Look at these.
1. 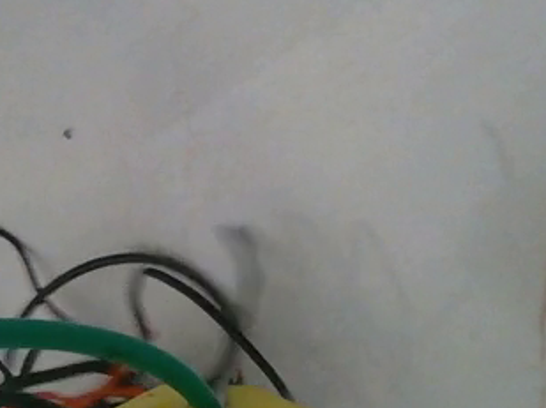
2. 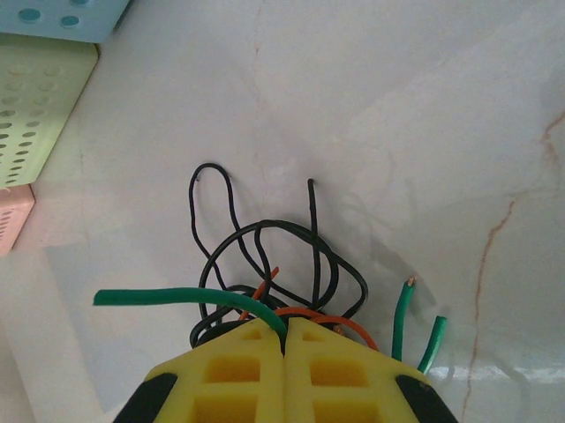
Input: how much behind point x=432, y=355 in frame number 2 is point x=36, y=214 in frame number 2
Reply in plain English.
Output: The extra depth of point x=36, y=214 in frame number 2 over point x=432, y=355 in frame number 2 is 24.5 cm.
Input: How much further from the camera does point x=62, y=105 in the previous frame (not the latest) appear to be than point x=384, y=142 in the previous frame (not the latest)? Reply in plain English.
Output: Point x=62, y=105 in the previous frame (not the latest) is farther from the camera than point x=384, y=142 in the previous frame (not the latest) by 4.7 cm.
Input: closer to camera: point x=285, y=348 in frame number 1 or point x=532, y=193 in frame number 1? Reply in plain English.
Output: Weighing point x=285, y=348 in frame number 1 against point x=532, y=193 in frame number 1 for camera distance, the nearer is point x=532, y=193 in frame number 1.
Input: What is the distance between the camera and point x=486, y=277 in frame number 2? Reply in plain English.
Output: In camera coordinates, point x=486, y=277 in frame number 2 has a depth of 9.0 cm.
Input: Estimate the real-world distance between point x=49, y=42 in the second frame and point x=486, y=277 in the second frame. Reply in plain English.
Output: The distance from point x=49, y=42 in the second frame to point x=486, y=277 in the second frame is 21.3 cm.
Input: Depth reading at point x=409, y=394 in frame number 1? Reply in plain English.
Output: Relative to the camera, point x=409, y=394 in frame number 1 sits at a depth of 13.8 cm.
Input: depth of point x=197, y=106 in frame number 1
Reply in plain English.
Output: The camera is separated from point x=197, y=106 in frame number 1 by 15.4 cm.
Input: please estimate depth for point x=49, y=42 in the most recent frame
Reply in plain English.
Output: Seen from the camera, point x=49, y=42 in the most recent frame lies at a depth of 17.1 cm.
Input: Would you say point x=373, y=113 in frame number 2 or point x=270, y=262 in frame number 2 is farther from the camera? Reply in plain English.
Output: For point x=373, y=113 in frame number 2 versus point x=270, y=262 in frame number 2, the deeper object is point x=270, y=262 in frame number 2.
